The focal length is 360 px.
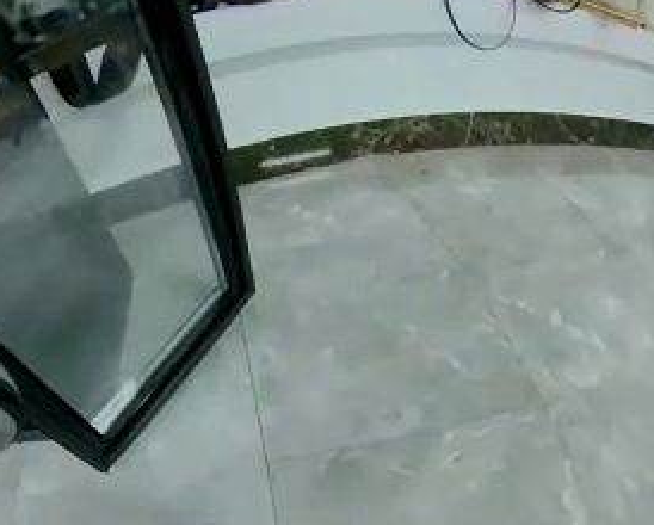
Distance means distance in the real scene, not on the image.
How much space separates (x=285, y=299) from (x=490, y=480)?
1.387 feet

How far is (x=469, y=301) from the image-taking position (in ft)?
2.158

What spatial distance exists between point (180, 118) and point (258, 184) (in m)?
0.542

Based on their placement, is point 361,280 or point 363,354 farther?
point 361,280

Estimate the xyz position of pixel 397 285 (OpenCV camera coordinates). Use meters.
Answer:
(0.124, 0.037, 0.681)

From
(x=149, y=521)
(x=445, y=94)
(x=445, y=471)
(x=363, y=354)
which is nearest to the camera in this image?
(x=149, y=521)

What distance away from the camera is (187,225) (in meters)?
0.473

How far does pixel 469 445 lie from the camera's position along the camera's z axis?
464 mm

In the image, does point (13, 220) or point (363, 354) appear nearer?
point (13, 220)

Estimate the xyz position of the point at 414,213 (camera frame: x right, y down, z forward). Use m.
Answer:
(0.185, -0.106, 0.845)

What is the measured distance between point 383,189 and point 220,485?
2.411 ft

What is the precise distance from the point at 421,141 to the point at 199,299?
0.763 m

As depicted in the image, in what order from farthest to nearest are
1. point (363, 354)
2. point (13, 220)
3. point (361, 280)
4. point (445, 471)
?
point (361, 280), point (363, 354), point (445, 471), point (13, 220)

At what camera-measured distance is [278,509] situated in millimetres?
380

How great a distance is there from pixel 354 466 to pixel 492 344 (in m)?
0.304

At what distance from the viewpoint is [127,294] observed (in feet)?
1.308

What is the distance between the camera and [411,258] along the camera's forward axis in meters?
0.735

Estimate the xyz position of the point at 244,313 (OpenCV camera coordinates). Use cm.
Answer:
(-13.9, 8.6, 62.3)

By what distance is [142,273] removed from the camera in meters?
0.414

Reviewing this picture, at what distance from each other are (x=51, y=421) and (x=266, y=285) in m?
0.447

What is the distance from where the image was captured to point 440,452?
0.454m

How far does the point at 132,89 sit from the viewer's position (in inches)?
13.62
